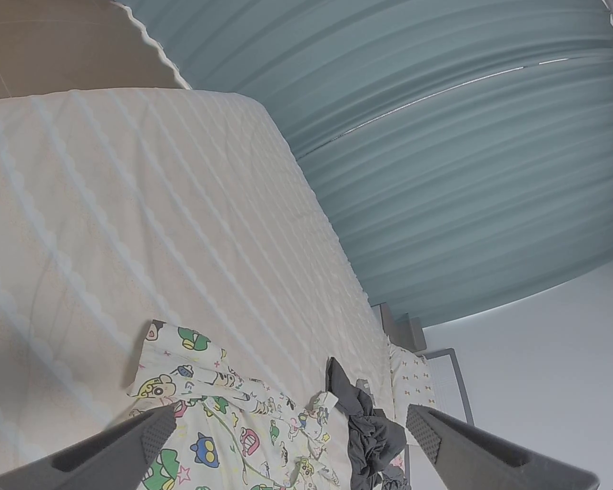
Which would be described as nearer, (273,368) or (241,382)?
(241,382)

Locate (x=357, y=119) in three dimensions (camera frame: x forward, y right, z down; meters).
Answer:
(1.296, 0.278, -0.692)

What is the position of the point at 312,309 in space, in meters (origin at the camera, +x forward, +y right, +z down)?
(0.718, 0.020, 0.192)

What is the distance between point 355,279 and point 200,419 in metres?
1.228

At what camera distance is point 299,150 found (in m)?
1.419

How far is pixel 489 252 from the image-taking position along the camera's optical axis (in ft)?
5.065

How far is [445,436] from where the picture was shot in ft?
0.195

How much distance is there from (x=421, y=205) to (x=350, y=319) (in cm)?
90.0

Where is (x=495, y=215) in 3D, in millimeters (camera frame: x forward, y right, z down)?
(1415, 1237, -237)

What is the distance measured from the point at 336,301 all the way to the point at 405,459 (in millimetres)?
1181

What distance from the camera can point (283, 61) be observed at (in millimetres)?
1194

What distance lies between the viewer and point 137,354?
0.233m

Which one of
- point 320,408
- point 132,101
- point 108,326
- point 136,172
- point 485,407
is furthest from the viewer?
point 485,407

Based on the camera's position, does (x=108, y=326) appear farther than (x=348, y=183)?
No

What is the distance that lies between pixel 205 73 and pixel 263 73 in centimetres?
35.2

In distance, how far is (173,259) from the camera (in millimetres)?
345

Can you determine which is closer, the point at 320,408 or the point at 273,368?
the point at 273,368

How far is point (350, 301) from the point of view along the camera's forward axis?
111.9 cm

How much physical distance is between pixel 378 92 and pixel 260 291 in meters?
1.249

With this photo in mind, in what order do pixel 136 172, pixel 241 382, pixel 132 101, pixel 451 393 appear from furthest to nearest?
pixel 451 393 > pixel 132 101 > pixel 136 172 > pixel 241 382

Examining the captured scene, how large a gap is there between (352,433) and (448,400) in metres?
1.154

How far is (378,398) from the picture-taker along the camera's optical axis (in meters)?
0.981

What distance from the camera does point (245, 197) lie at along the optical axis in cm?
62.1
